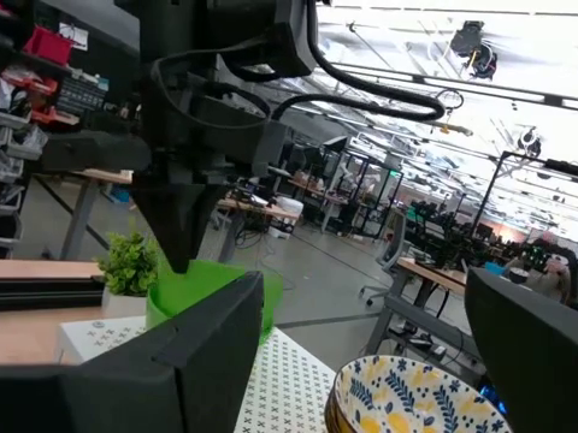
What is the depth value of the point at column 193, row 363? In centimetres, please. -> 6.4 centimetres.
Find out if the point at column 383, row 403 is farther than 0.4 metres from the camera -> No.
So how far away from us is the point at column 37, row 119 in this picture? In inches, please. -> 86.8 inches.
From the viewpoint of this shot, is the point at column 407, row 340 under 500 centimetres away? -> Yes.
